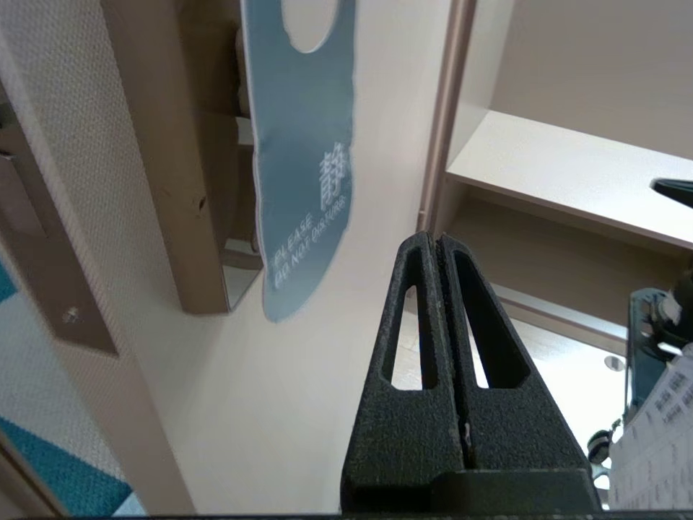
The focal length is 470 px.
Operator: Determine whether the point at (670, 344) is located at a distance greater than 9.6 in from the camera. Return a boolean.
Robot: True
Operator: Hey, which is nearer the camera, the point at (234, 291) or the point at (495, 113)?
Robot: point at (234, 291)
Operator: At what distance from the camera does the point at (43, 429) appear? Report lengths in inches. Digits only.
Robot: 47.0
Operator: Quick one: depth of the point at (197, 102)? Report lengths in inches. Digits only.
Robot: 6.3
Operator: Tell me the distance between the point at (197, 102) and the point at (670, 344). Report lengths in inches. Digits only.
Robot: 27.4
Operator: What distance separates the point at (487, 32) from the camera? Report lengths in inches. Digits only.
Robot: 43.8
